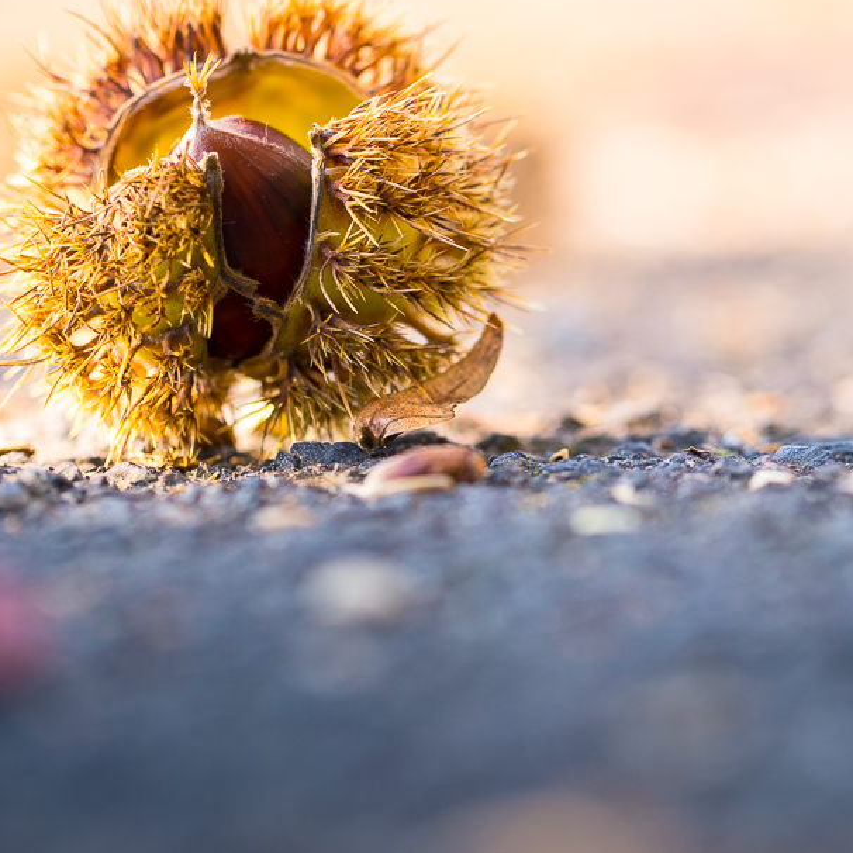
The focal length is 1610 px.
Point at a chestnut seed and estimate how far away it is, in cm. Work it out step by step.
Location: (255, 220)
Opposite edges: (251, 120), (256, 352)
Apparent size = sqrt((256 - 251)^2 + (352 - 120)^2) = 232 px
Physical size: about 2.7 cm
Distance = focal length * physical size / apparent size = 1610 * 2.7 / 232 = 18.7 cm
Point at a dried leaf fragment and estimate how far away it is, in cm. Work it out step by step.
Location: (434, 392)
Opposite edges: (363, 439), (500, 348)
Apparent size = sqrt((500 - 363)^2 + (439 - 348)^2) = 164 px
Physical size: about 2.0 cm
Distance = focal length * physical size / apparent size = 1610 * 2.0 / 164 = 19.6 cm
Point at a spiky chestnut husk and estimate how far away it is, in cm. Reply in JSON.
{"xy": [225, 232], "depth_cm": 18.3}
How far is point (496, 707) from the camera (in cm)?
13.2
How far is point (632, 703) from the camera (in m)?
0.132
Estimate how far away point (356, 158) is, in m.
0.188
